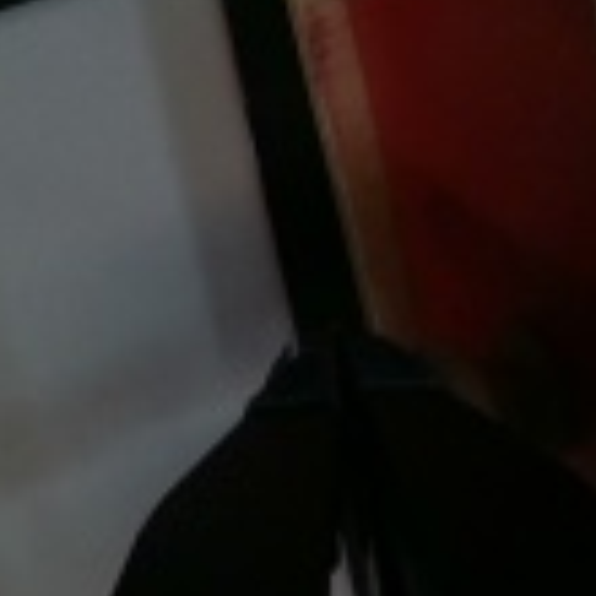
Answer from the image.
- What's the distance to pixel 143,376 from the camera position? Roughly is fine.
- 0.19m
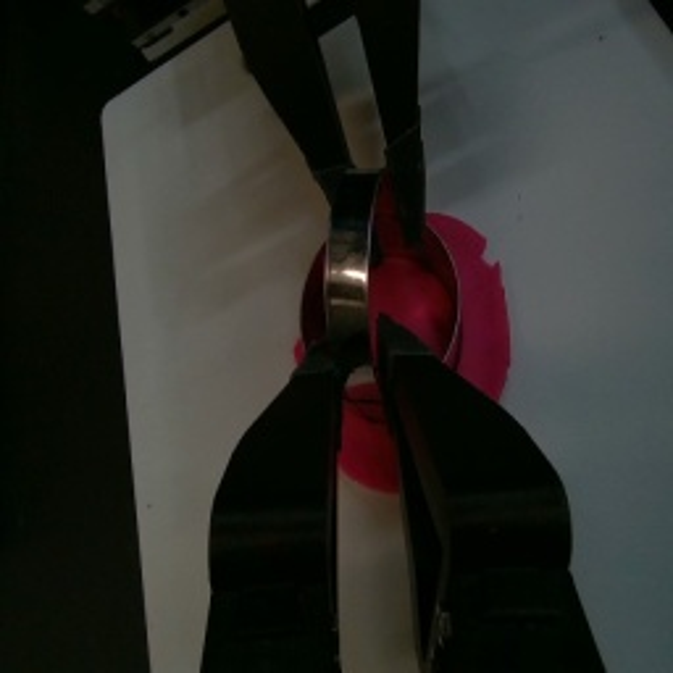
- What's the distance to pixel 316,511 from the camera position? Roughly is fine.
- 0.07m
